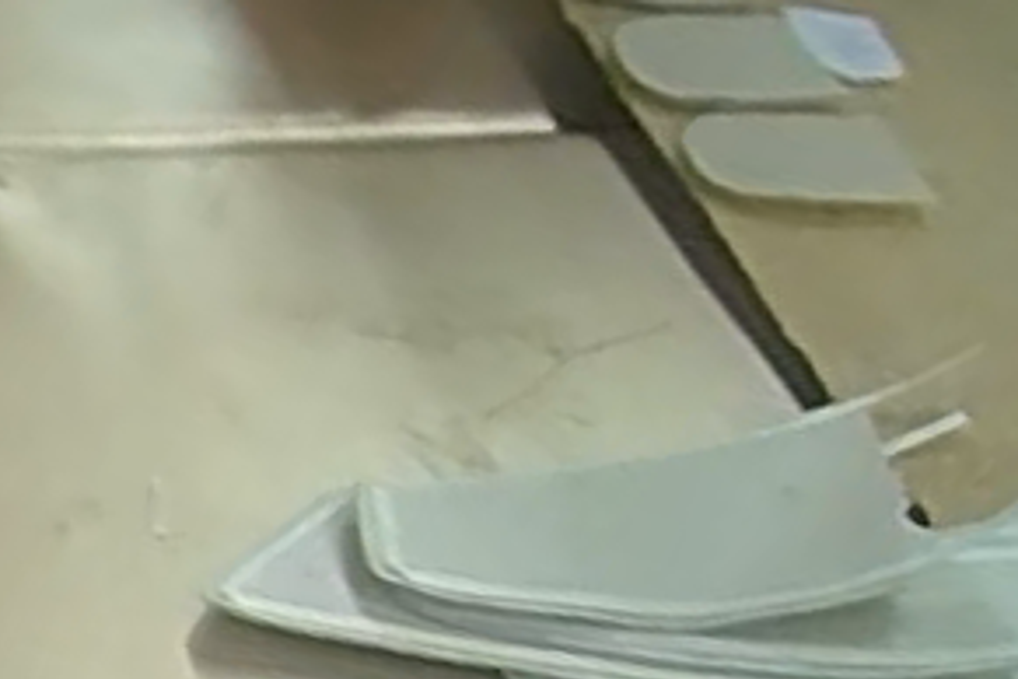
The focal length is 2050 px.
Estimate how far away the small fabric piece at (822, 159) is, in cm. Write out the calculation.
Endpoints: (681, 154), (913, 159)
Physical span ≈ 4.7 cm
Apparent span = √((913 − 681)² + (159 − 154)²) = 232 px
Distance = focal length × physical span ÷ apparent span = 2050 × 4.7 ÷ 232 = 41.5 cm
